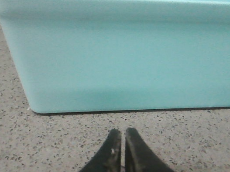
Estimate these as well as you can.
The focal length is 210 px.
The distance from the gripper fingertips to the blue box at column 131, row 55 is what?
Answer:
78 millimetres.
